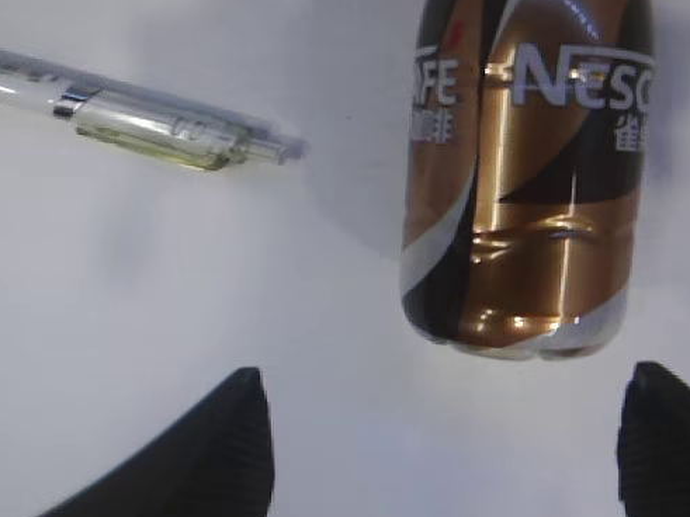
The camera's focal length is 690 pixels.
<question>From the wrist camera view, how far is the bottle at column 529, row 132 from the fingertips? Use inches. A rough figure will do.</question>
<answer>2 inches</answer>
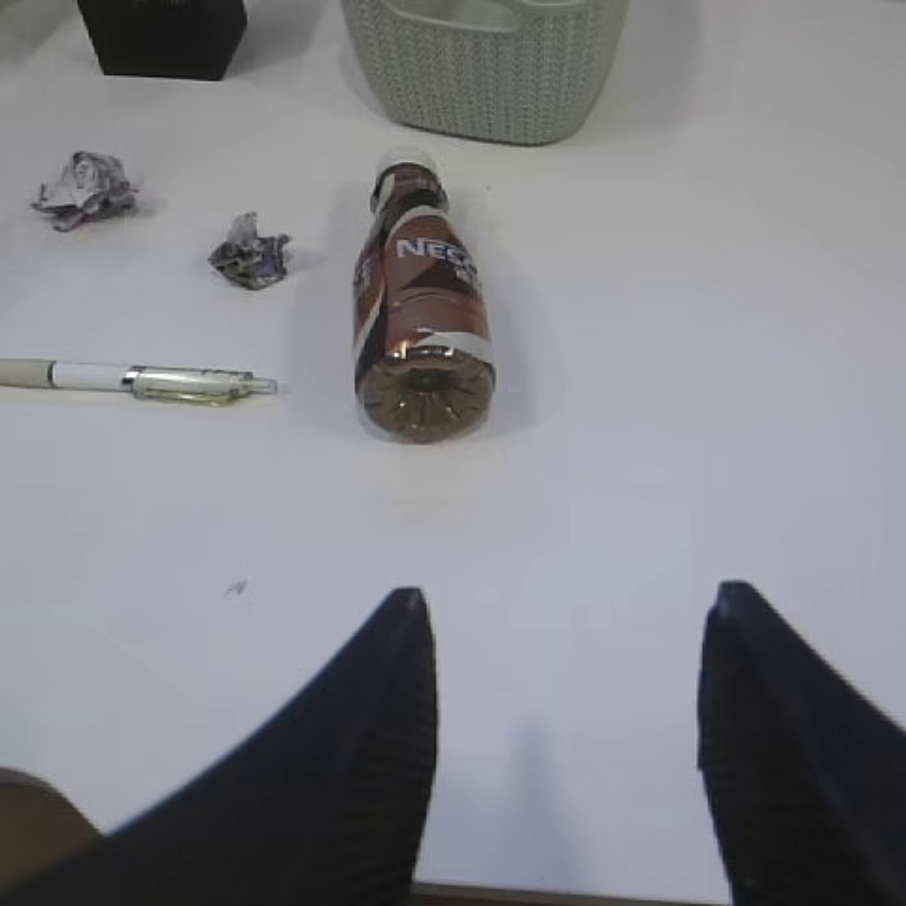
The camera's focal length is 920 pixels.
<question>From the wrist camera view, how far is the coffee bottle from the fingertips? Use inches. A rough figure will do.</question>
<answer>10 inches</answer>
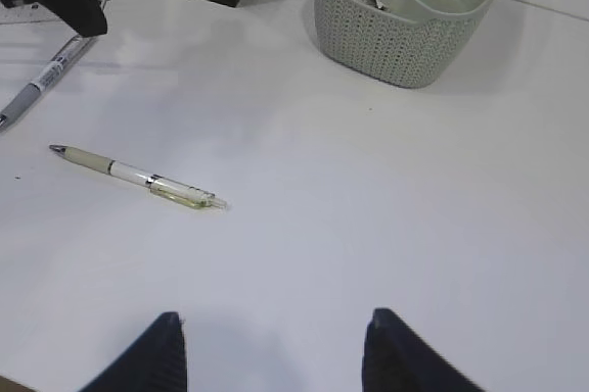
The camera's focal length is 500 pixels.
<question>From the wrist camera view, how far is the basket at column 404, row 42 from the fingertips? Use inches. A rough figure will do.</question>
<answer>15 inches</answer>
